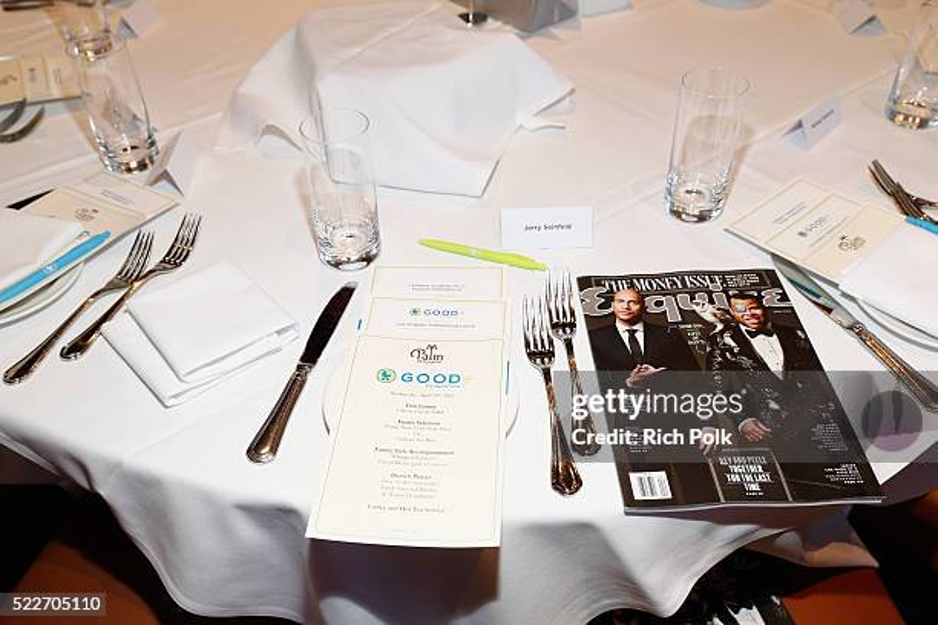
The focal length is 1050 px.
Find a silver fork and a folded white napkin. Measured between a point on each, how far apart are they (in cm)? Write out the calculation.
Silver fork: at (544, 363), depth ≈ 95.1 cm
Folded white napkin: at (198, 331), depth ≈ 95.6 cm
Difference across the image ≈ 31.6 cm
Depth difference = 95.6 - 95.1 = 0.5 cm
Straight-line distance = sqrt(difference across the image^2 + depth difference^2) = sqrt(31.6^2 + 0.5^2) = 31.6 cm
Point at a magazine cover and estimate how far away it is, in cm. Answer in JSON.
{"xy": [716, 392], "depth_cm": 91.6}
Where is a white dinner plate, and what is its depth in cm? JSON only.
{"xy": [339, 389], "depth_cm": 90.9}
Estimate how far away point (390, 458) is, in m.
0.86
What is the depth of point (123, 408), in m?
0.93
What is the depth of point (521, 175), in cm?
121.1
